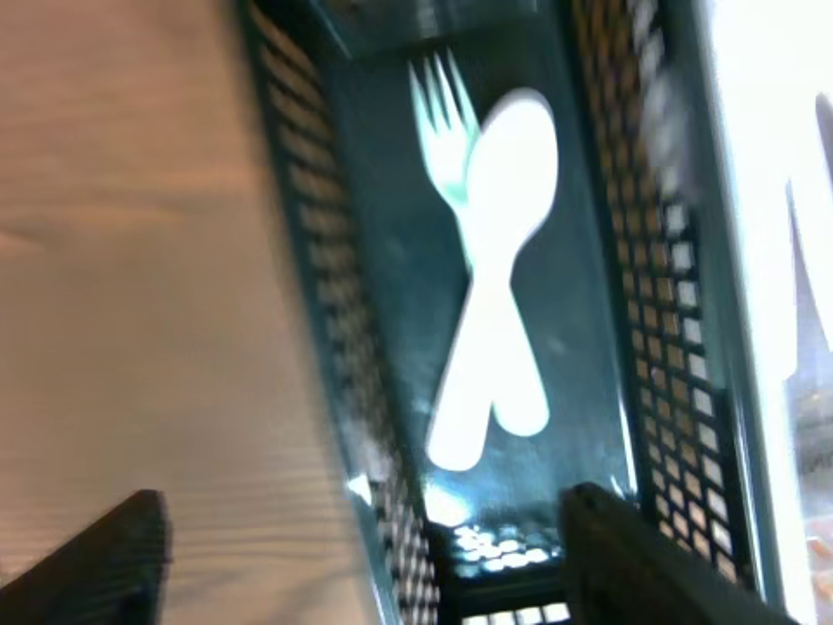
**As viewed from the wrist camera, by how much is the fork at <445, 118> above or below the gripper's line?
[A] down by 0.041m
[B] up by 0.041m**
[B]

**gripper cam: up or down to line up with the white spoon at <514, 157>?
[A] down
[B] up**
[B]

**How far does the black basket at <623, 275> lie from the point of view of this shot?
[A] 0.409m
[B] 0.229m**
[B]

**How far is the fork at <445, 118> in front of your fingers, counting only the direction they point?
[A] 0.078m
[B] 0.119m
[C] 0.181m
[D] 0.276m**
[C]

**Sideways, where's the white spoon at <514, 157> compared to the fingertips?
[A] right by 0.053m
[B] left by 0.053m**
[A]

**Is the black basket at <623, 275> on the gripper's right or left side?
[A] right
[B] left**
[A]

**The gripper needs to line up with the fork at <445, 118>; what side-to-side move does that take?
[A] left by 0.027m
[B] right by 0.027m**
[B]

**What advance is still needed to bring the fingertips level with the white spoon at <514, 157>?
[A] 0.016m
[B] 0.034m
[C] 0.162m
[D] 0.075m**
[C]

